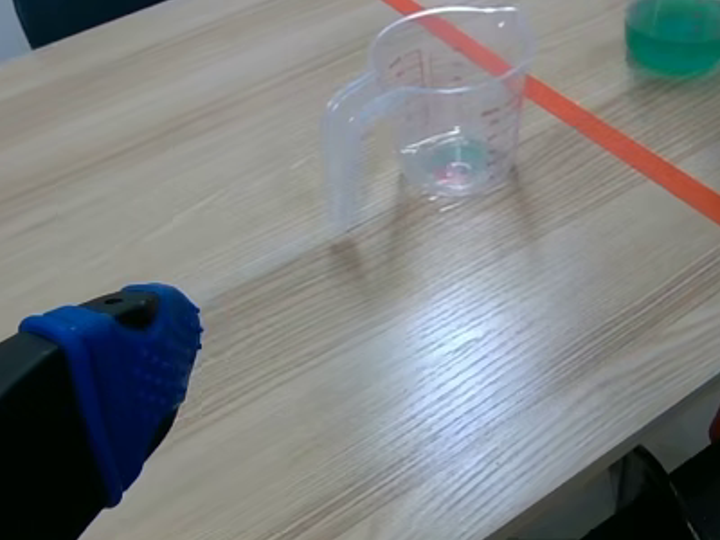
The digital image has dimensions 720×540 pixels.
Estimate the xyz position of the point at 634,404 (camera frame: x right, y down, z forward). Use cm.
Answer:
(12.7, 6.2, 31.8)

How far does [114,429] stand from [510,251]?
32.4cm

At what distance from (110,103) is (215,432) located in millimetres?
335

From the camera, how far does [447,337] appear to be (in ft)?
1.19

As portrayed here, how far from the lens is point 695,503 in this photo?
0.49m

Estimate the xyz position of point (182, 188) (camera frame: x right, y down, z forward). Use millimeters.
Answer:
(-118, -55, 484)

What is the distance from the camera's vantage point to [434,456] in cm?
31.7

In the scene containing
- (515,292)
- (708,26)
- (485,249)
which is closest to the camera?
(515,292)

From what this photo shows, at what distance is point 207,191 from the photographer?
47.8 centimetres

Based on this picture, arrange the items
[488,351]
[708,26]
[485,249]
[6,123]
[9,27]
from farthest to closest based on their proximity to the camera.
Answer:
[9,27] > [6,123] > [708,26] > [485,249] > [488,351]

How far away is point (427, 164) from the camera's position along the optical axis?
41.9 centimetres

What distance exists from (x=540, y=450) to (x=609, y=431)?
3.3 centimetres

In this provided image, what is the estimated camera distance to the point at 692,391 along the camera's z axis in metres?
0.32

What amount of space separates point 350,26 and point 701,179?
325 mm

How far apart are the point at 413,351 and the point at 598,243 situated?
125 millimetres

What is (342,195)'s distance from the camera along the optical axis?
0.41 metres

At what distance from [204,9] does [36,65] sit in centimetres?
15.4

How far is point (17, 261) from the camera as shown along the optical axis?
1.503 ft

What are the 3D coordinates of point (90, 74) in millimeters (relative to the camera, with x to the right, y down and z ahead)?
(-224, -163, 611)

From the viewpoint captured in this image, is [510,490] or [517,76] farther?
[517,76]

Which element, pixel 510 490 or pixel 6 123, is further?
pixel 6 123

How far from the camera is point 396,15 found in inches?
23.90
